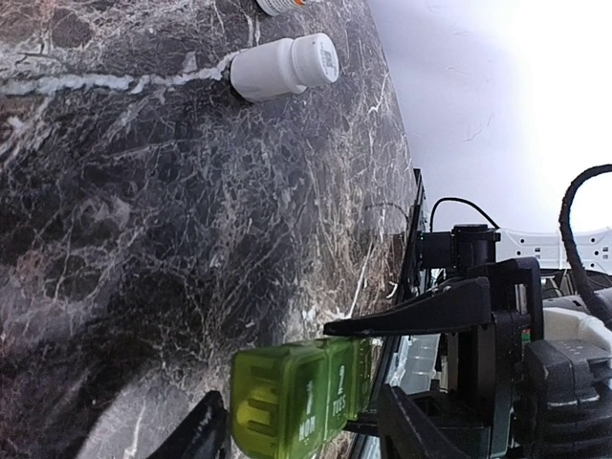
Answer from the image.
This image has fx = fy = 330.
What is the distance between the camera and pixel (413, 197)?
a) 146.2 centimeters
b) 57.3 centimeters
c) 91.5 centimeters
b) 57.3 centimeters

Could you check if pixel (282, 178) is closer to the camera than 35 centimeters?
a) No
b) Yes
b) Yes

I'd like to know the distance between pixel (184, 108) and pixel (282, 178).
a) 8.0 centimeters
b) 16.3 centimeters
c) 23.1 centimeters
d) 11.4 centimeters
a) 8.0 centimeters

